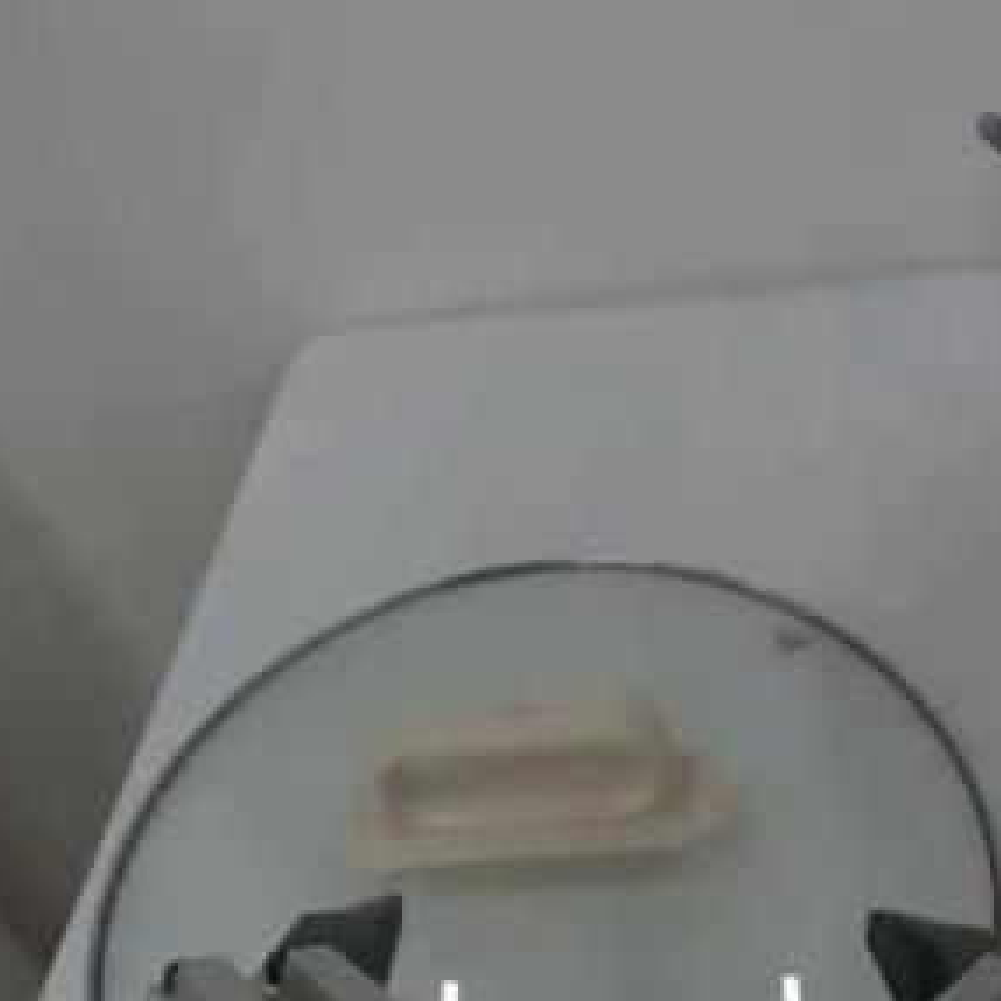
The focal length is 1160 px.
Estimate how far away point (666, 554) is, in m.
0.457
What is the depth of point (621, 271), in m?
0.595
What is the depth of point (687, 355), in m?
0.562
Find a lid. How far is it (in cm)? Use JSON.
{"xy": [575, 932], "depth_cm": 33.8}
